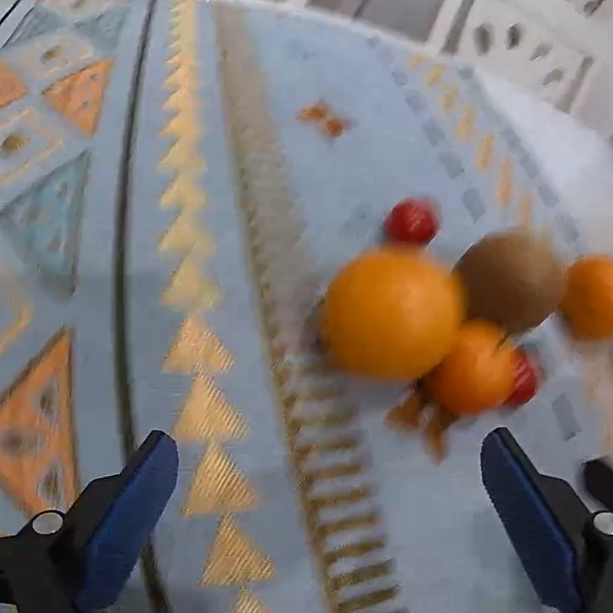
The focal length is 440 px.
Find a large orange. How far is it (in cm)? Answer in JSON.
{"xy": [391, 318], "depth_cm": 15.2}
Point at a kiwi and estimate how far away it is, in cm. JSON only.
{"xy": [512, 274], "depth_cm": 19.5}
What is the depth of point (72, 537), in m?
0.07
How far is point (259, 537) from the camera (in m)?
0.14
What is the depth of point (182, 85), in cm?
23.6
